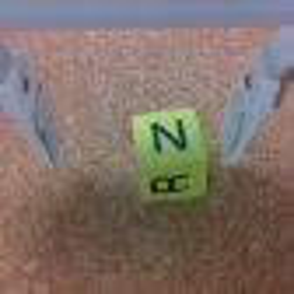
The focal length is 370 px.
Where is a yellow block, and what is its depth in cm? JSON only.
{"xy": [169, 155], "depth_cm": 17.0}
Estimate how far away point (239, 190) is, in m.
0.196
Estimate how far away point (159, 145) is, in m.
0.172
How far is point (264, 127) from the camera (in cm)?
22.1
